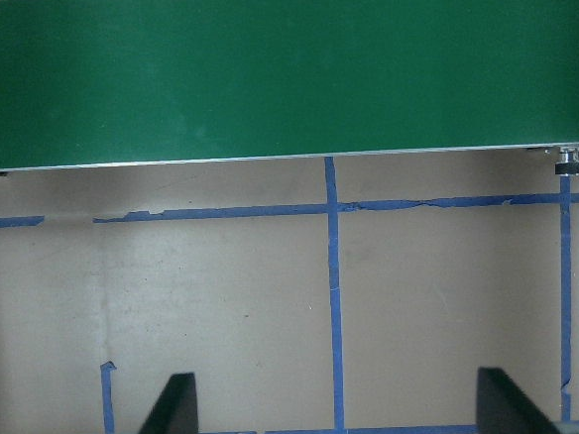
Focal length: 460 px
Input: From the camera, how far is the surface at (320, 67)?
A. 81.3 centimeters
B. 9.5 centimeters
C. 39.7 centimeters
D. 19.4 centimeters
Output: C
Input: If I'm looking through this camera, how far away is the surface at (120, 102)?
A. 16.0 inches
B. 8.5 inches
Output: A
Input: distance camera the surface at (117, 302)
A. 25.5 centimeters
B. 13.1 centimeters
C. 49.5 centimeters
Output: C
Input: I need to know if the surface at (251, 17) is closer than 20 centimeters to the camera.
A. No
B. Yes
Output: A
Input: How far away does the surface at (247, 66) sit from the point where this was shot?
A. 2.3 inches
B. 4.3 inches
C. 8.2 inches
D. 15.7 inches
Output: D
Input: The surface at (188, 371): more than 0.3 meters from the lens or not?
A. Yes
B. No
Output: A
